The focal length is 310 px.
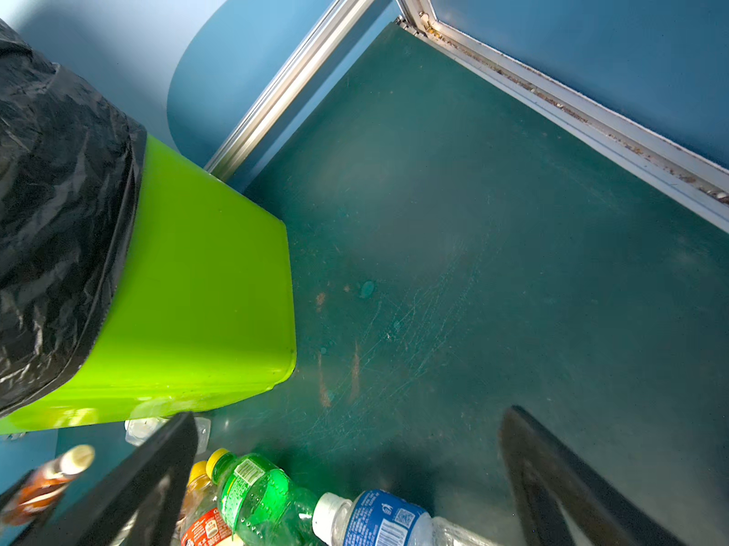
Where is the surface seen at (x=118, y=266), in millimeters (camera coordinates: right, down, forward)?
(-199, -5, 230)

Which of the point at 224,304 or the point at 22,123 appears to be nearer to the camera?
the point at 22,123

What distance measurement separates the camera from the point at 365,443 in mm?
314

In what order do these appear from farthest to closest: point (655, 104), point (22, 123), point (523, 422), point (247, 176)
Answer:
point (247, 176) → point (655, 104) → point (22, 123) → point (523, 422)

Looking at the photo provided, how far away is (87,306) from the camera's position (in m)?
0.21

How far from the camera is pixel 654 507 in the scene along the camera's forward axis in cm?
21.0

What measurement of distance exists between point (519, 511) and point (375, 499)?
7.64 inches

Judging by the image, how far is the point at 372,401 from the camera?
1.052 feet

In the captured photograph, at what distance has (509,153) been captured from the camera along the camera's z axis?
0.31m

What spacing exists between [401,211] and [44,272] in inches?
12.53

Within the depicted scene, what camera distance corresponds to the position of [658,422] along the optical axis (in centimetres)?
21.7

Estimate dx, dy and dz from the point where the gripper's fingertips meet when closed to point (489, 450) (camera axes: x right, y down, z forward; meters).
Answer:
(0.105, 0.086, 0.162)

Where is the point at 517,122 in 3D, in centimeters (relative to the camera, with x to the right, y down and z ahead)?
(15.3, -14.4, 31.5)

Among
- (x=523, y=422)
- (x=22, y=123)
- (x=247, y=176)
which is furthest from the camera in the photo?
(x=247, y=176)

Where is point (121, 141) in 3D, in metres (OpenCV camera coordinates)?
(-0.235, -0.119, 0.268)

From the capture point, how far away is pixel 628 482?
217 millimetres

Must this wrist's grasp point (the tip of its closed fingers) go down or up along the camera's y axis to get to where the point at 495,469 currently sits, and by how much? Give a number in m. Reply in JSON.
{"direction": "down", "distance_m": 0.096}

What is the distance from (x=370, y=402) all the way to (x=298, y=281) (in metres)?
0.18

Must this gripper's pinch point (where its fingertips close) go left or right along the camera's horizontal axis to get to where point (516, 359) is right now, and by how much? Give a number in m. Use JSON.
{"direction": "right", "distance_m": 0.131}

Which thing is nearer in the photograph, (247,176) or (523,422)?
(523,422)

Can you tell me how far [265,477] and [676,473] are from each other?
31.6cm

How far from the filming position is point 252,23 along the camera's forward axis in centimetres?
38.9

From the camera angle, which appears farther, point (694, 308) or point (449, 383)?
point (449, 383)

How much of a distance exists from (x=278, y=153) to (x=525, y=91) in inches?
15.39

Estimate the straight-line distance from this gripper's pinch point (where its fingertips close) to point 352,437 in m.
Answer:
0.25

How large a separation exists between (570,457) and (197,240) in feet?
1.09

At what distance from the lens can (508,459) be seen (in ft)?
0.32
